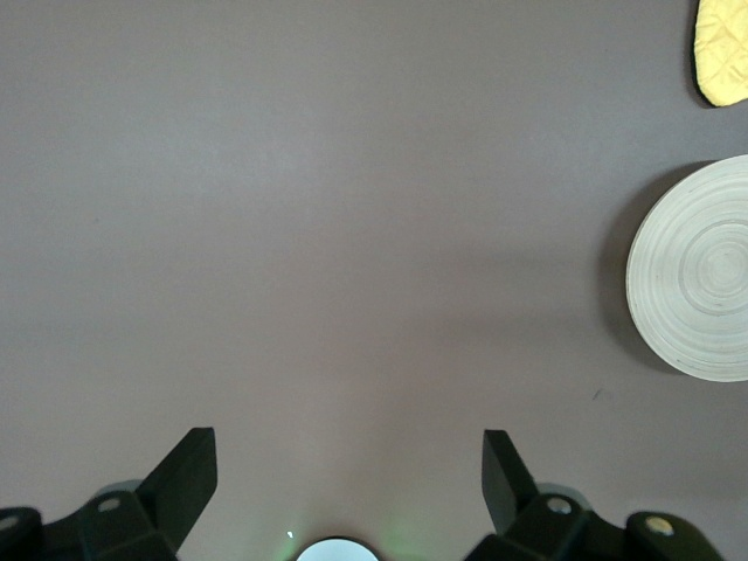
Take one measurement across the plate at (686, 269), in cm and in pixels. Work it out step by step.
Real span: about 26.4 cm
Edge pixels: (687, 177), (687, 373)
Span in pixels = 373 - 177 = 196 px
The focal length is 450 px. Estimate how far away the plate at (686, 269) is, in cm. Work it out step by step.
Depth = focal length * real span / span in pixels = 450 * 26.4 / 196 = 60.6 cm
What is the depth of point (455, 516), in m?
0.701
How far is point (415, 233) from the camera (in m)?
0.618
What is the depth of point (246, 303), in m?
0.640
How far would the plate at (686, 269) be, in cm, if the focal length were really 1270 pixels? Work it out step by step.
Depth = focal length * real span / span in pixels = 1270 * 26.4 / 196 = 171.1 cm
